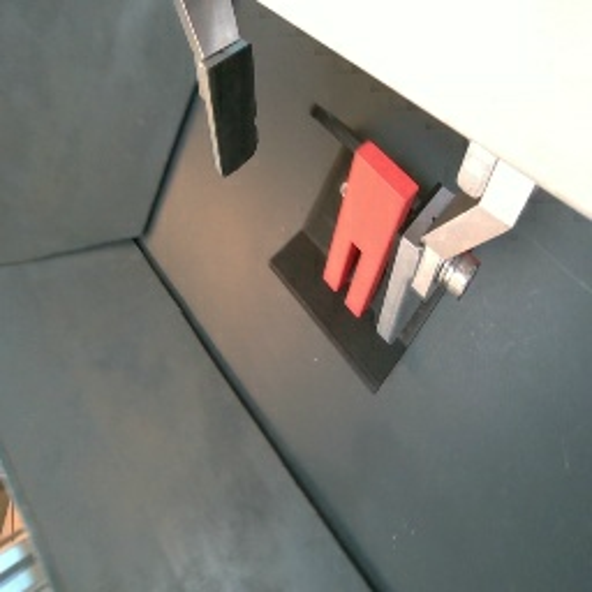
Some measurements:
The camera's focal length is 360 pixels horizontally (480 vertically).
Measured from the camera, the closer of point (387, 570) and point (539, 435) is point (539, 435).
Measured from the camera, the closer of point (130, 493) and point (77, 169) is point (130, 493).
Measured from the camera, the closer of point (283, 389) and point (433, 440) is point (433, 440).
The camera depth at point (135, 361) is 39 centimetres.
